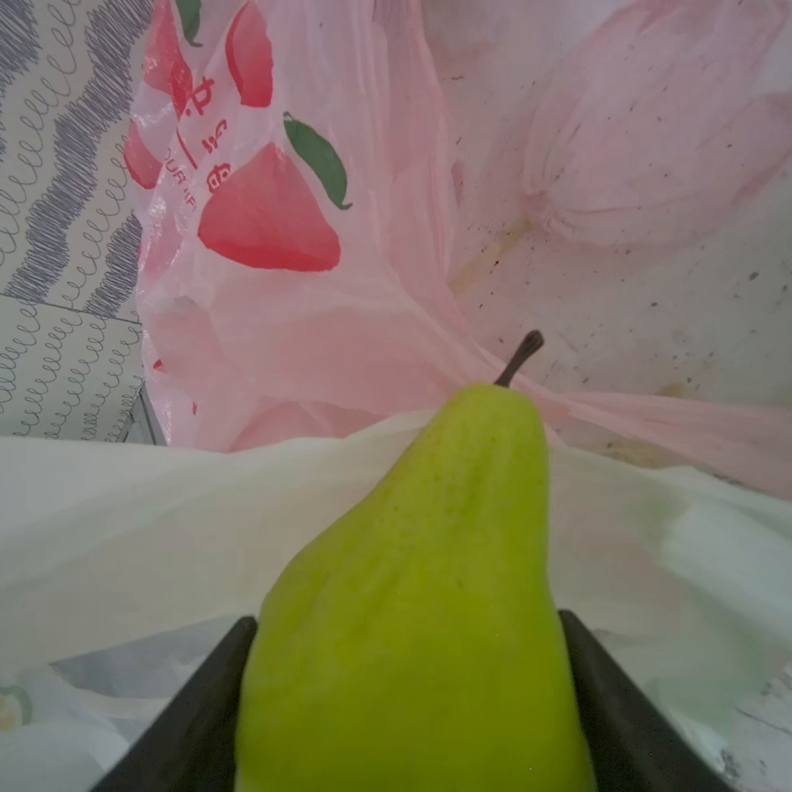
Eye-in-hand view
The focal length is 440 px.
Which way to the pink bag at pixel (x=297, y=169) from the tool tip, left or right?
Left.
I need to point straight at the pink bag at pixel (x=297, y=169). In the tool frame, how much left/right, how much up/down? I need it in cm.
3.9 cm to the left, then 8.2 cm up.
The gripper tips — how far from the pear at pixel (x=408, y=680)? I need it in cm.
3.2 cm.
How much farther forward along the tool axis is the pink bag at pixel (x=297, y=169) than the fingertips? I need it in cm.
11.5 cm.
